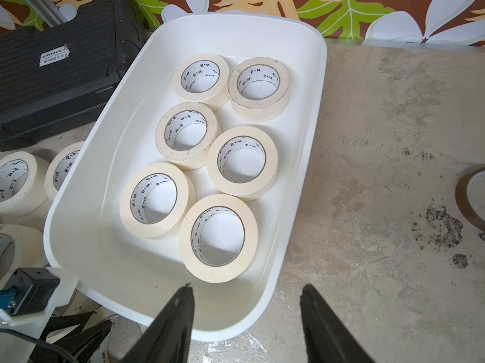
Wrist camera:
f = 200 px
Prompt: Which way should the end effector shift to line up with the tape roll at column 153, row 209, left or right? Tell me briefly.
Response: For the tape roll at column 153, row 209, it's left.

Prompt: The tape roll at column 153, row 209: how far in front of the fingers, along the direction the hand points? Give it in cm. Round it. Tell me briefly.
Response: 24 cm or so.

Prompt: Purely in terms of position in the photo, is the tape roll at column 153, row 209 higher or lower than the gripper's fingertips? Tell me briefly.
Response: The tape roll at column 153, row 209 is higher in the photo.

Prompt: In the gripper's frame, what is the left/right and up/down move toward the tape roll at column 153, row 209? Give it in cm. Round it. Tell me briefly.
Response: Move 16 cm to the left and 12 cm down.

